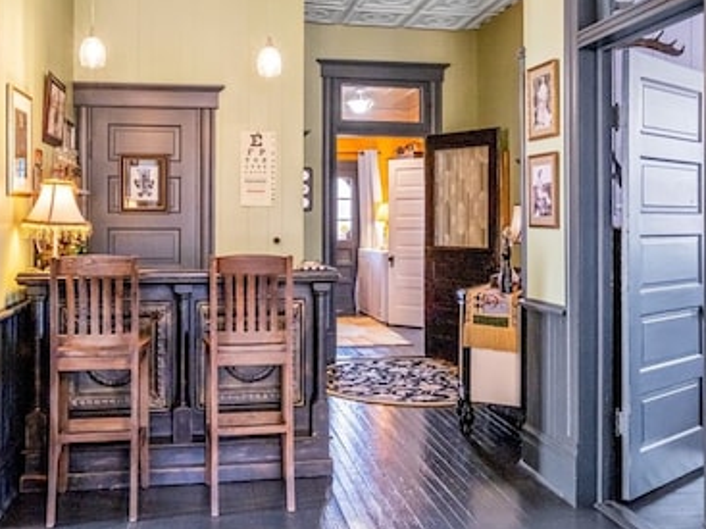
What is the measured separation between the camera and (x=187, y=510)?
3.55 m

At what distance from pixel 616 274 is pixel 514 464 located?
1263 millimetres

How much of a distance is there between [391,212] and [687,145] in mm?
5603

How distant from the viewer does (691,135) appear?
4.03m

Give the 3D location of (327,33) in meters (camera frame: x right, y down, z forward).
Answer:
(-0.24, -2.25, 7.10)

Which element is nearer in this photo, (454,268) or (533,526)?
(533,526)

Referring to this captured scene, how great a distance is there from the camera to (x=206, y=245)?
5.66 metres

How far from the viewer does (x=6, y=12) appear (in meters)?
3.53

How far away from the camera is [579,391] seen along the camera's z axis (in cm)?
372

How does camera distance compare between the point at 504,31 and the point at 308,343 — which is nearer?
the point at 308,343

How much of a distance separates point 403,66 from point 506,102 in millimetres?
1143

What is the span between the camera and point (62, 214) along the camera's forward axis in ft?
12.3

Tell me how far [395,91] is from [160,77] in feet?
9.42

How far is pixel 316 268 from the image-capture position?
13.5ft

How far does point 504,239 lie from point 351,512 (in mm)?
2354

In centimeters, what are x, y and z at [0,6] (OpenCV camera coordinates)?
(-169, -124, 343)

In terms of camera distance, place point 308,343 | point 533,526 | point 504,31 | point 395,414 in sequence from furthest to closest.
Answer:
point 504,31
point 395,414
point 308,343
point 533,526

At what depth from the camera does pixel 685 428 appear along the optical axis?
13.5ft

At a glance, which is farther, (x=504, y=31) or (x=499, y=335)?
(x=504, y=31)

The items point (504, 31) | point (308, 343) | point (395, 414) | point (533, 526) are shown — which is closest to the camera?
point (533, 526)

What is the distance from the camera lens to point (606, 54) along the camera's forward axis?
3603 mm

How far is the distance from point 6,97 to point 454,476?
9.83 ft

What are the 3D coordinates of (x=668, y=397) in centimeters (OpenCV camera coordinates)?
(162, 68, 395)
